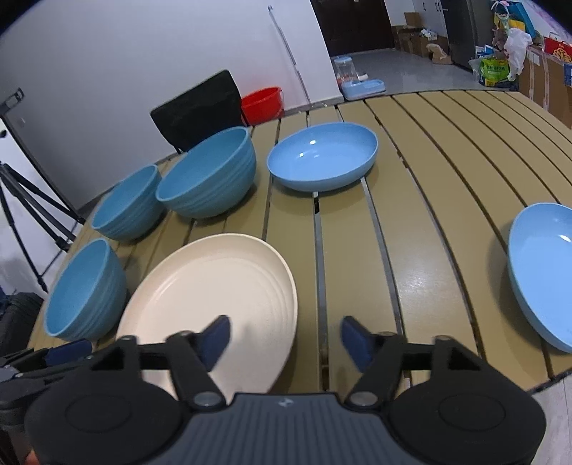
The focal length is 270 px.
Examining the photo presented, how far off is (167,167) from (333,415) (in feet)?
2.068

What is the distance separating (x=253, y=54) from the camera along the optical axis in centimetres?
129.9

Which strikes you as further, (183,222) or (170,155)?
(170,155)

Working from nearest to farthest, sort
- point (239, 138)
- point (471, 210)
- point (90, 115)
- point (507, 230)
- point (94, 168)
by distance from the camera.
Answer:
point (507, 230)
point (471, 210)
point (239, 138)
point (90, 115)
point (94, 168)

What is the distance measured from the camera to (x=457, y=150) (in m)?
0.275

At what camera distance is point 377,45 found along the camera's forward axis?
2663 millimetres

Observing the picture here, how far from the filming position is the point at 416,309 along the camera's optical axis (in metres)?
0.184

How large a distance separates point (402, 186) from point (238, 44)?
1.645 metres

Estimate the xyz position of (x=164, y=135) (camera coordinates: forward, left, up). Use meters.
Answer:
(0.892, 0.485, 0.491)

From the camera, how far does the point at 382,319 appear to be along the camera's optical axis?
0.190m

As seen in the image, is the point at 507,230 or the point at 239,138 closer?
the point at 507,230

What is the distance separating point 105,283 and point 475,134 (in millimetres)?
523

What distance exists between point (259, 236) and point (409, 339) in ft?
0.611

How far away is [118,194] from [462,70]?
9.648ft

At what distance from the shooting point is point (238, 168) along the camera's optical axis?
28.4cm

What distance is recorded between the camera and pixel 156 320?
25.3 cm

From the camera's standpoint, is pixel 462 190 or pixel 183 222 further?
pixel 183 222

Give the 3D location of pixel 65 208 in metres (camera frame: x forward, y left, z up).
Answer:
(0.763, 0.879, 0.198)

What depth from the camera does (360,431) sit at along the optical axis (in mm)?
45

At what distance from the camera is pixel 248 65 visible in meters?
1.361

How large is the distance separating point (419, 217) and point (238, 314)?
0.195 metres

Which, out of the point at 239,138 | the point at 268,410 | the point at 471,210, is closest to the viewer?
the point at 268,410

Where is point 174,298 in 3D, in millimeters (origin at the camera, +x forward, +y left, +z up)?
(263, 120, -42)
